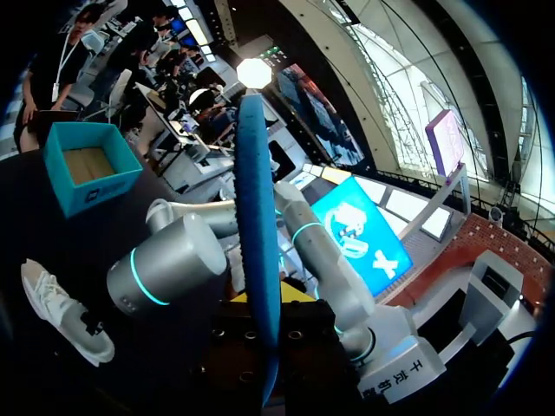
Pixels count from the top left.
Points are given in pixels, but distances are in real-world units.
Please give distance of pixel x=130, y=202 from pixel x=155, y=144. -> 2.15 m
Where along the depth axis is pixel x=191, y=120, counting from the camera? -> 2.18 m
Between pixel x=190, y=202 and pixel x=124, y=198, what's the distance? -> 2.17 m
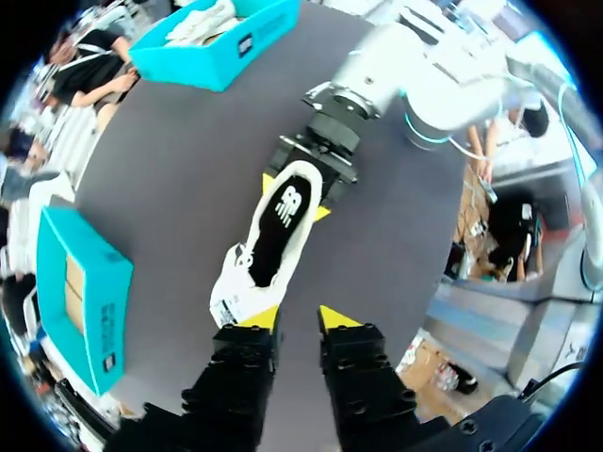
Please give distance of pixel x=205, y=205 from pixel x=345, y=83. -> 0.30 m
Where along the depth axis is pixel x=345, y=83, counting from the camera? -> 0.21 m
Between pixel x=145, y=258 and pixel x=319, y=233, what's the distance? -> 0.35 m
